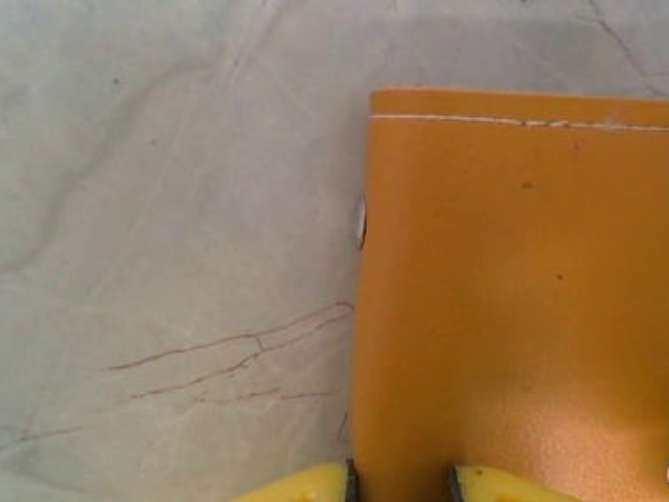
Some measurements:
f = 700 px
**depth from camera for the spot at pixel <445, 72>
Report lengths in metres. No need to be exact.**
0.09 metres

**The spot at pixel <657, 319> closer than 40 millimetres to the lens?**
no

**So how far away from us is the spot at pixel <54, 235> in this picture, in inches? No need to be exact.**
3 inches

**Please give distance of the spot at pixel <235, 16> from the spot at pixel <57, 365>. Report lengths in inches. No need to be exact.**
2 inches

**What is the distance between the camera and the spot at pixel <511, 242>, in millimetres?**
82 millimetres

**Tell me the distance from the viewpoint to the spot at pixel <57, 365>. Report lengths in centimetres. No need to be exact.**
8 centimetres

